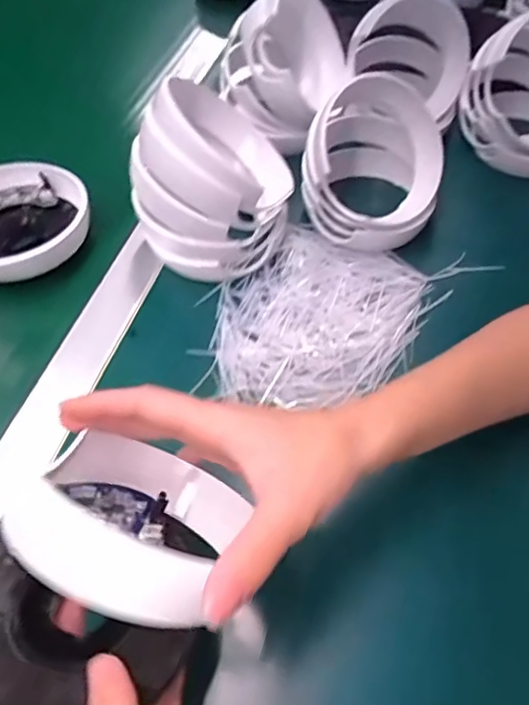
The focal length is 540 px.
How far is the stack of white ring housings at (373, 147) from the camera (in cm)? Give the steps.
Edges: (373, 72), (373, 251)
Physical size ~ 15.2 cm
Apparent size = 251 - 72 = 179 px
Distance = focal length * physical size / apparent size = 540 * 15.2 / 179 = 45.9 cm
